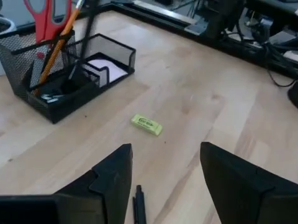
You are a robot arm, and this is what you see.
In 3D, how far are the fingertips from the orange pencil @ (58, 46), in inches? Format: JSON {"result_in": 11.0}
